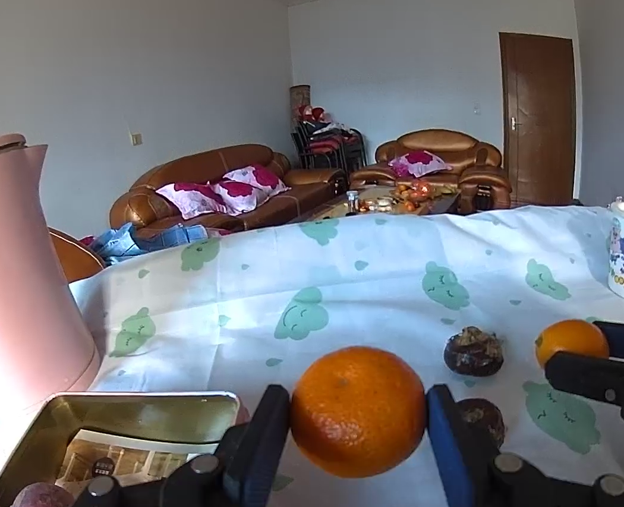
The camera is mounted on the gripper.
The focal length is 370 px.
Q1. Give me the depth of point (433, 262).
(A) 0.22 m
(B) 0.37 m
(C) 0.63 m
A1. (B) 0.37 m

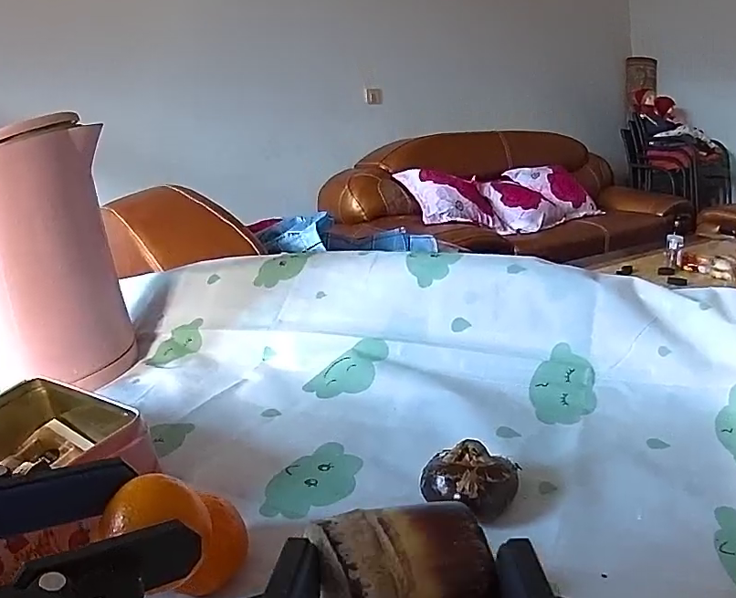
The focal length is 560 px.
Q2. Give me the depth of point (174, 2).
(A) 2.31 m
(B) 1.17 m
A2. (A) 2.31 m

